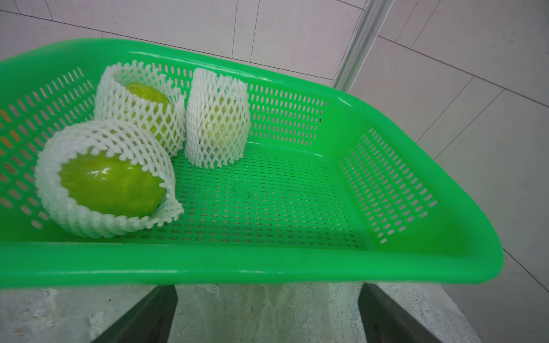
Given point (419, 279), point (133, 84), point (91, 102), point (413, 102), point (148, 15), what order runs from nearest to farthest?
point (419, 279)
point (133, 84)
point (91, 102)
point (413, 102)
point (148, 15)

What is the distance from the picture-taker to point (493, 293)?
0.20 m

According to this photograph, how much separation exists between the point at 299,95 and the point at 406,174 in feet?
0.54

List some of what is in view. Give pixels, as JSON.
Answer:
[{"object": "foam net", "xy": [217, 118]}]

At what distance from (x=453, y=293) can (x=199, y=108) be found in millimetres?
349

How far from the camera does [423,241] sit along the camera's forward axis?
0.17 meters

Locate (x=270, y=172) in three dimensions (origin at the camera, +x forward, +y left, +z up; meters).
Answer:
(0.266, -0.006, 0.012)

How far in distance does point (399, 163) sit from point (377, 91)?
0.15 m

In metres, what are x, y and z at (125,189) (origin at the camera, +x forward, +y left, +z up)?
(0.133, 0.098, -0.005)

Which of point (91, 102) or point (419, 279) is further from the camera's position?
point (91, 102)

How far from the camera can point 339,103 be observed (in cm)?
28.2

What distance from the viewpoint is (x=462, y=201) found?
0.523ft

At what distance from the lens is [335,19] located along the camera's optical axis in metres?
0.37

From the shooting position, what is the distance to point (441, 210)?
0.554 feet

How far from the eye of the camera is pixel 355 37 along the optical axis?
0.34 metres

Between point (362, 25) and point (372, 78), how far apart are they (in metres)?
0.09

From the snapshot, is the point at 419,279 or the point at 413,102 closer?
the point at 419,279

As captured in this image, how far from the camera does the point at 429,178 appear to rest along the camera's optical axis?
0.609ft
